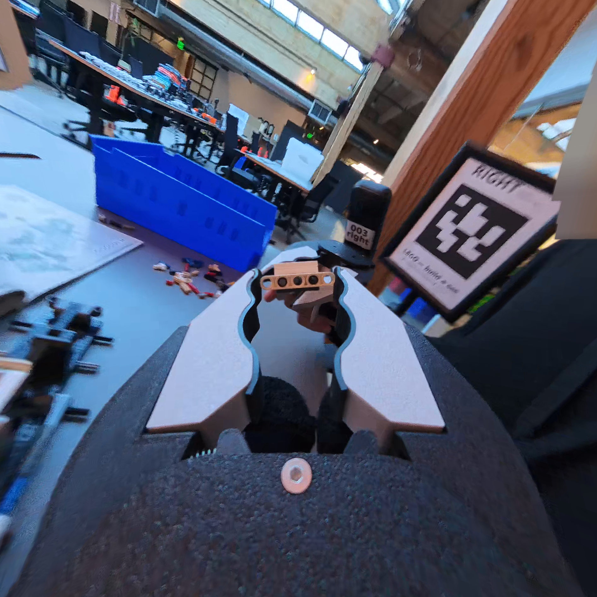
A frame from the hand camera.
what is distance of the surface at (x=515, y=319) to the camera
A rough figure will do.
Around 27 centimeters
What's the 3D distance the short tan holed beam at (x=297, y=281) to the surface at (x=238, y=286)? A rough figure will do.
Around 3 centimeters
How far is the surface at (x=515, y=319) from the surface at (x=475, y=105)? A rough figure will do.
Around 66 centimeters
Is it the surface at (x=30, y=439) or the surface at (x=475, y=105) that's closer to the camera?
The surface at (x=30, y=439)
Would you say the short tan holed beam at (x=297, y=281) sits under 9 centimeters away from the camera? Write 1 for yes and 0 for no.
0
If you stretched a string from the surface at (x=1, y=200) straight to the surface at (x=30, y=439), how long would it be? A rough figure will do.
Around 35 centimeters
